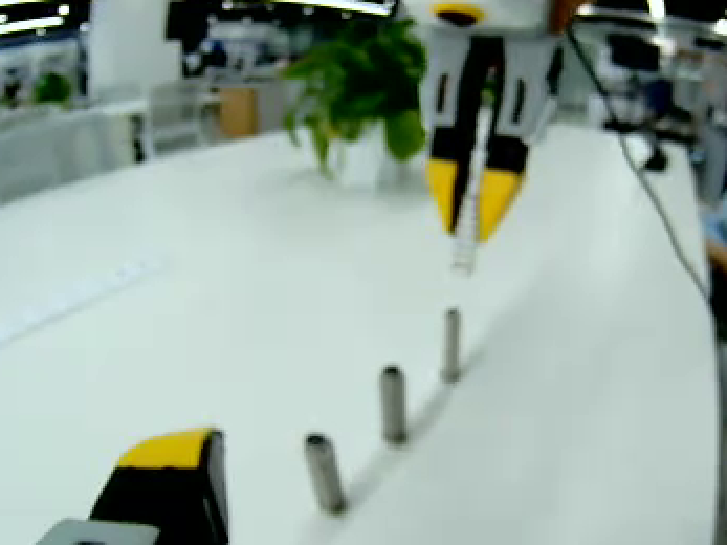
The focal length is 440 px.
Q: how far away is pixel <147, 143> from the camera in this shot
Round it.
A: 105 in
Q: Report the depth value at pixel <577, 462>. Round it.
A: 9 in
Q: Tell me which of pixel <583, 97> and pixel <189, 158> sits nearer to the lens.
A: pixel <189, 158>
